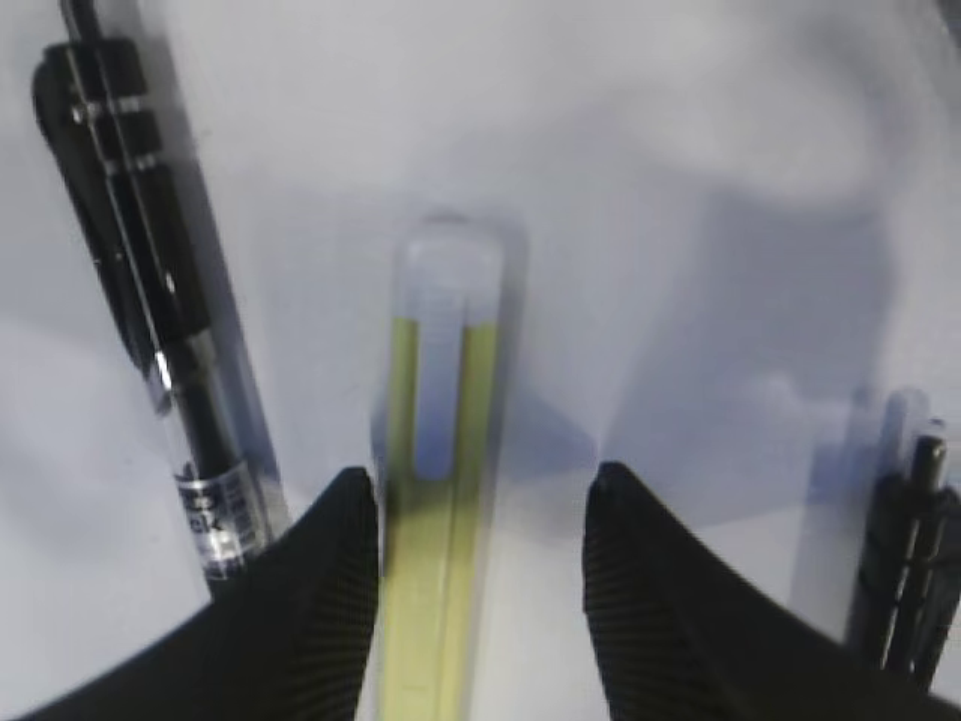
I need to move sideways to line up with the black pen near (95, 119), and the move is 0.051 m to the left.
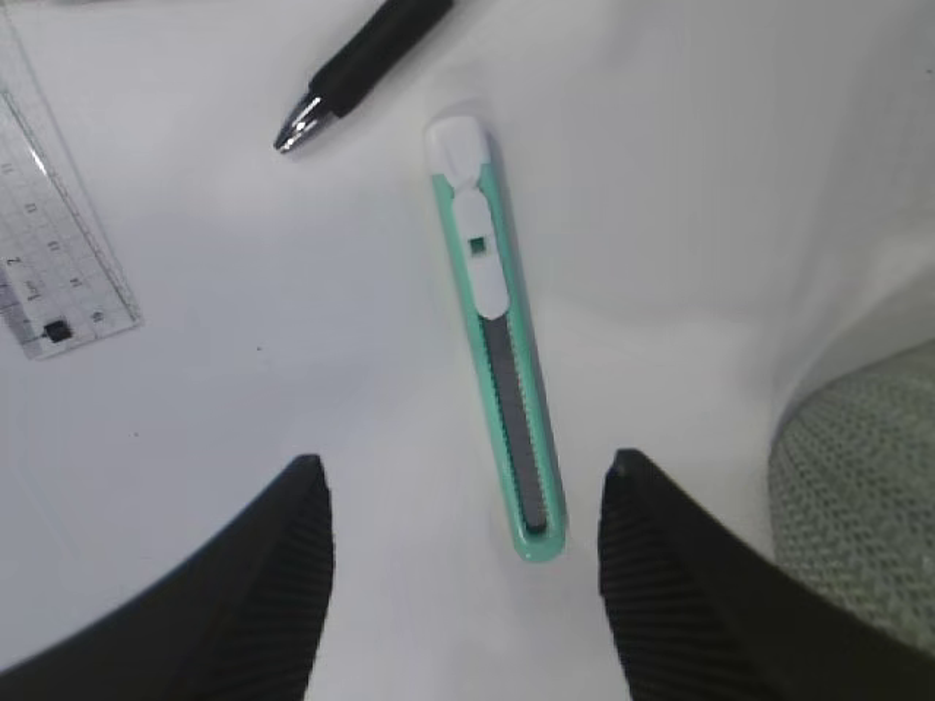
I need to move sideways to line up with the pen near (401, 22), and the move is 0.013 m to the left.
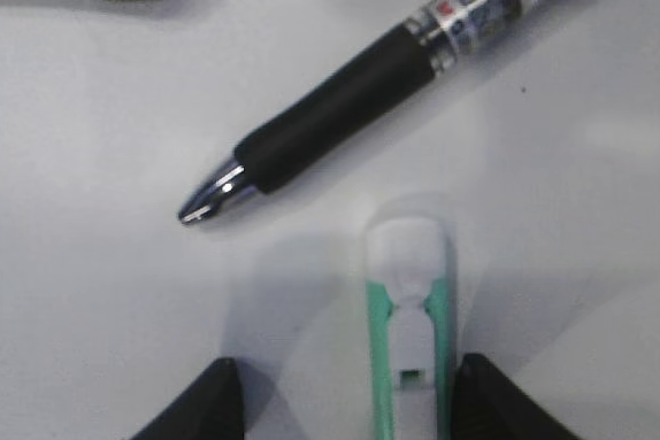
I need to move sideways to line up with the teal utility knife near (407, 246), and the move is 0.012 m to the right.
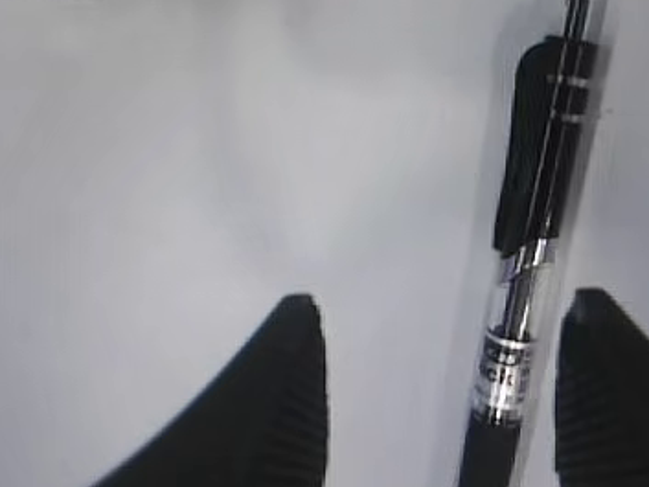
I need to move sideways to line up with the pen, and the move is 0.026 m to the right.
